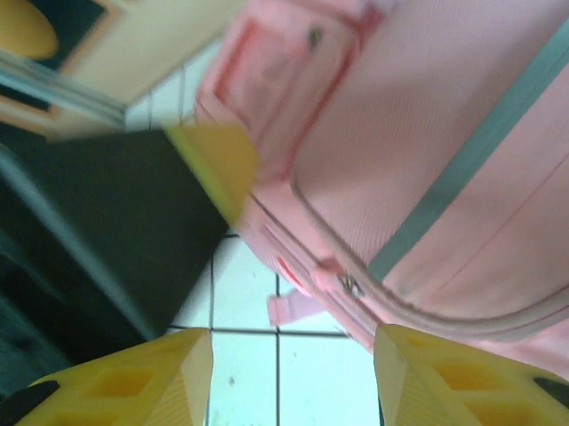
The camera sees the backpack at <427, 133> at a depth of 16 cm.
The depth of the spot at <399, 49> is 18 cm.
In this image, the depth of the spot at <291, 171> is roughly 21 cm.
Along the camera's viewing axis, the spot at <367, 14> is 20 cm out.
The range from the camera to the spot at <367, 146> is 17 cm.
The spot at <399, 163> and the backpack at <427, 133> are 2 cm apart.
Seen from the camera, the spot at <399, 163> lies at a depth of 16 cm.
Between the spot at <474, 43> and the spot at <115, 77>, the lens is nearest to the spot at <474, 43>.
